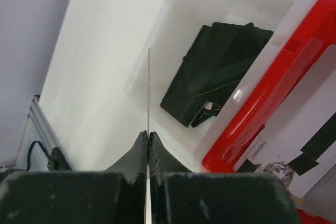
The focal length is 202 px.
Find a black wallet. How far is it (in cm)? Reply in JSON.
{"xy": [215, 70], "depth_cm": 22.5}
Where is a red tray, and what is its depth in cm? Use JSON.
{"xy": [252, 114], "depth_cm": 14.6}
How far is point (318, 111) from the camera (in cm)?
16.5
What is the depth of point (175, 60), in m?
0.25
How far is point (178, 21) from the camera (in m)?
0.21
